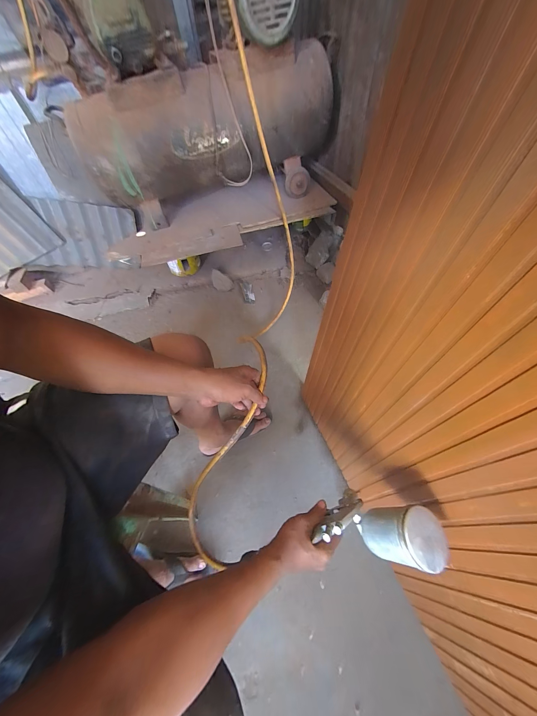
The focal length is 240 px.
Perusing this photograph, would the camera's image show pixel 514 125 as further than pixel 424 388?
No

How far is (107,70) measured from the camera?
0.716 metres

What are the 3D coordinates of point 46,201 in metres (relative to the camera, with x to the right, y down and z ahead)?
(-0.965, -0.677, 1.036)

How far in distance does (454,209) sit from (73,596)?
24.81 inches

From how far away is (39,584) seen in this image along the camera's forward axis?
0.265 metres

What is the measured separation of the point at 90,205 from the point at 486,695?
186.7 cm

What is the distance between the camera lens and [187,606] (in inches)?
11.40

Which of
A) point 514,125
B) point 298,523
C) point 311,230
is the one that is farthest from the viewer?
point 311,230

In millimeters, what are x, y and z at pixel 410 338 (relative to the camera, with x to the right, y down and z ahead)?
(213, -30, 359)

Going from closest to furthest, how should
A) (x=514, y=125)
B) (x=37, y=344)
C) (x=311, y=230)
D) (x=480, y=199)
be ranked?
(x=514, y=125), (x=480, y=199), (x=37, y=344), (x=311, y=230)

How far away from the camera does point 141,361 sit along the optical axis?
35.5 cm

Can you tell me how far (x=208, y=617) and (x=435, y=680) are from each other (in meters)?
0.637

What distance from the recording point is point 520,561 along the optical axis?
0.296m

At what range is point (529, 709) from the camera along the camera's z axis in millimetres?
345

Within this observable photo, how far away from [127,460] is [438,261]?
54.8cm

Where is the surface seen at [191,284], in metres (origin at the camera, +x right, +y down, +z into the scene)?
(-0.390, -0.376, 1.214)

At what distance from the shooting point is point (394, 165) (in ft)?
0.984

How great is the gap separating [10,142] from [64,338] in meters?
1.295

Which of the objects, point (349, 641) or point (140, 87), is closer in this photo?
point (349, 641)

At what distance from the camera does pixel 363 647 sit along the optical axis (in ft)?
1.826

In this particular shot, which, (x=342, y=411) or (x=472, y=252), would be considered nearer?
(x=472, y=252)

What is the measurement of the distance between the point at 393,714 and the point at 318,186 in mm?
1522

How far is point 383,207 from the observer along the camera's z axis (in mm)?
340
